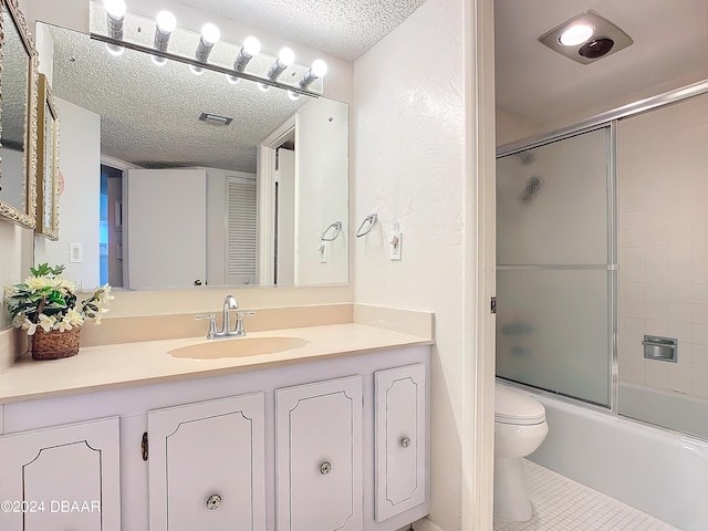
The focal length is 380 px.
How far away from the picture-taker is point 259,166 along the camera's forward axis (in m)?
1.81

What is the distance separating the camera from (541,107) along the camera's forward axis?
2.67 m

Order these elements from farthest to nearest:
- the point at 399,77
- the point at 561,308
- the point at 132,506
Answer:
the point at 561,308 → the point at 399,77 → the point at 132,506

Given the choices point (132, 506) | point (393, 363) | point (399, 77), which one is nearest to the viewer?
point (132, 506)

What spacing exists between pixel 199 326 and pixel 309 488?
0.76 metres

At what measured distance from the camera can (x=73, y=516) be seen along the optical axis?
2.92 feet

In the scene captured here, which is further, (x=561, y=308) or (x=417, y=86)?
(x=561, y=308)

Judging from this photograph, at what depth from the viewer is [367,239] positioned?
192 cm

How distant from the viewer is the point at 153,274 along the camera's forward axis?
153cm

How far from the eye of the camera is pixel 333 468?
4.15ft

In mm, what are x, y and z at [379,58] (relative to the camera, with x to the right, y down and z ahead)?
(125, -998, 1839)

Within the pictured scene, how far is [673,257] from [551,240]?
0.78 m

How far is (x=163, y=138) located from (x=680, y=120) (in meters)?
2.95

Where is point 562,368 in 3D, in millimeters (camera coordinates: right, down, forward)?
(1277, 633, 2340)

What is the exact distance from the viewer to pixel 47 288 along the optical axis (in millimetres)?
1117

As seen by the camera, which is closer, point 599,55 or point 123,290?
point 123,290

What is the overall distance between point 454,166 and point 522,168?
4.58 feet

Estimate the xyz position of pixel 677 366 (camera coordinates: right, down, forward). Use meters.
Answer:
(2.06, 0.64, 2.43)

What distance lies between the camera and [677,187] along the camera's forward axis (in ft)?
7.89

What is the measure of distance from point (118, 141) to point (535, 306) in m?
2.46

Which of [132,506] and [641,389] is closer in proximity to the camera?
[132,506]

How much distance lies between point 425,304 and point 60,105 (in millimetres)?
1544

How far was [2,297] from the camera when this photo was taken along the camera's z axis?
1.07 metres
